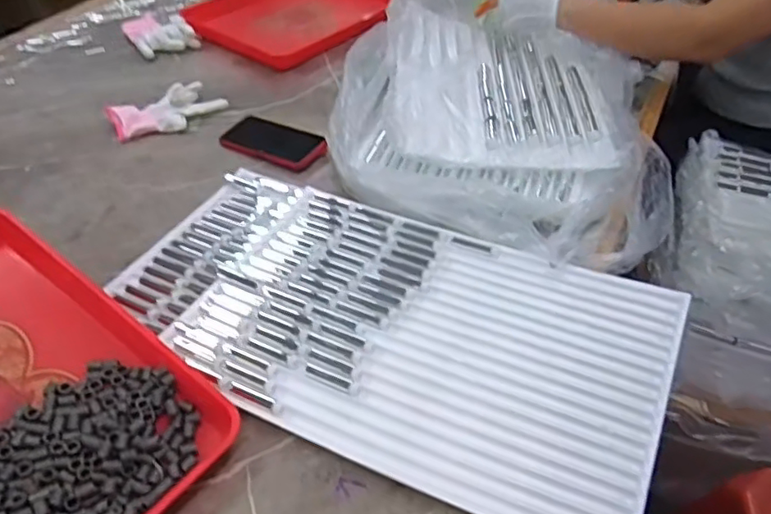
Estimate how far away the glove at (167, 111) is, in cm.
95.1
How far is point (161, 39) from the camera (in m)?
1.131
